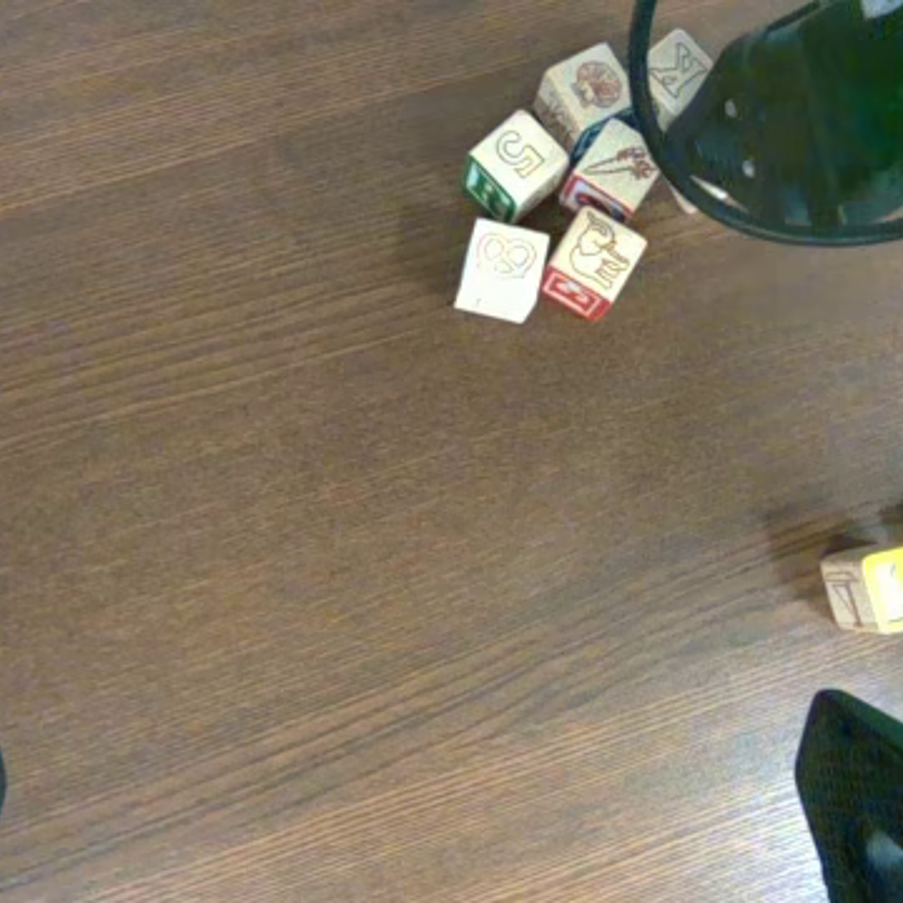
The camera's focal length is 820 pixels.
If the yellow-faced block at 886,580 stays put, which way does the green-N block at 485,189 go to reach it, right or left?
right
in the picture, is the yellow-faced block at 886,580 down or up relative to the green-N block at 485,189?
down
